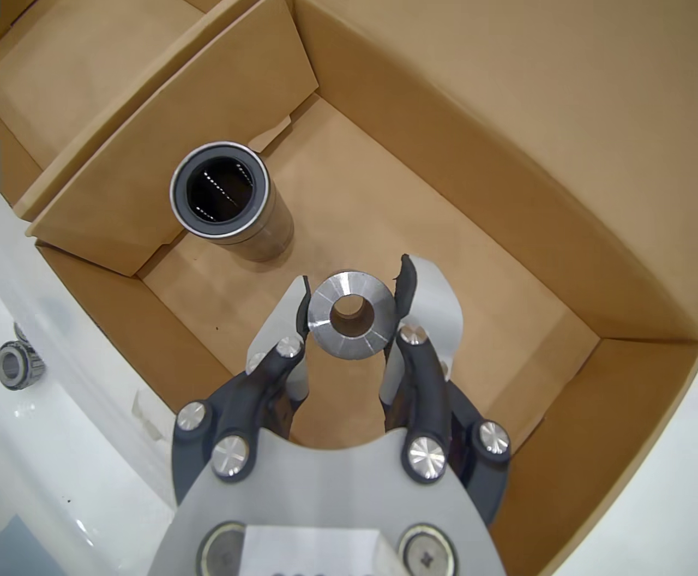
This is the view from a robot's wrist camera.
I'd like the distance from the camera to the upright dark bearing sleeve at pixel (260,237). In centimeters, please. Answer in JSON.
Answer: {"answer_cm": 14.4}
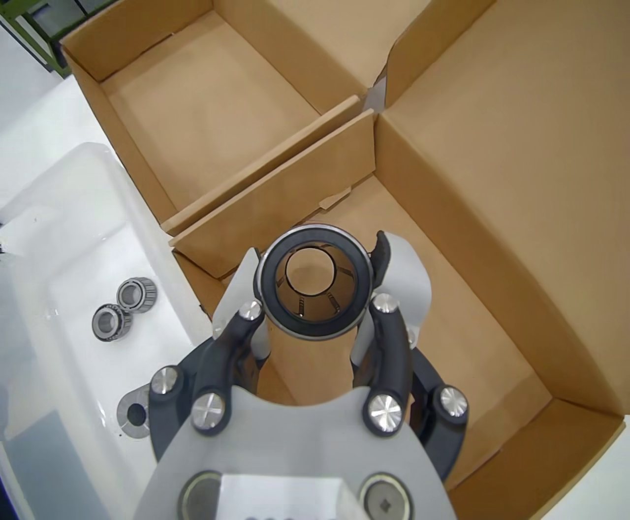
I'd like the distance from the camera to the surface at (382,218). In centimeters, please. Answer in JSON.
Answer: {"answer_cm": 24.1}
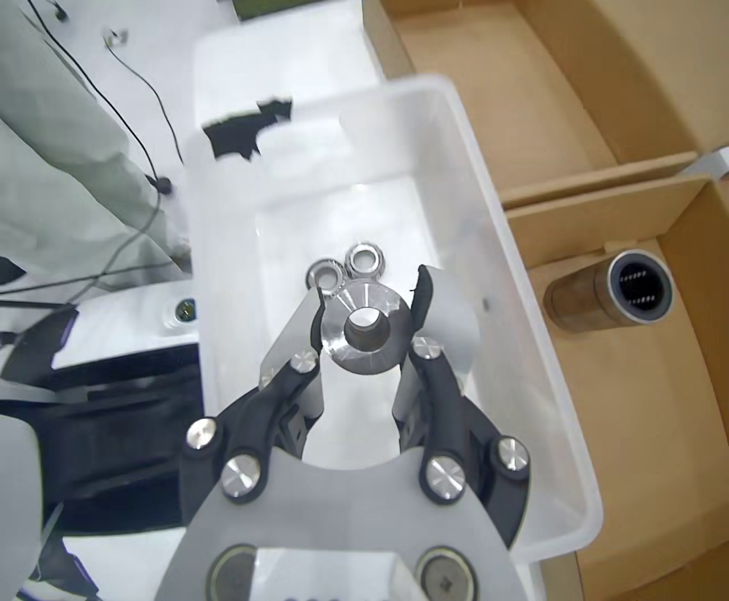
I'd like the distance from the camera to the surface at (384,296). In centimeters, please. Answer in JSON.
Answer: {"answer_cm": 11.4}
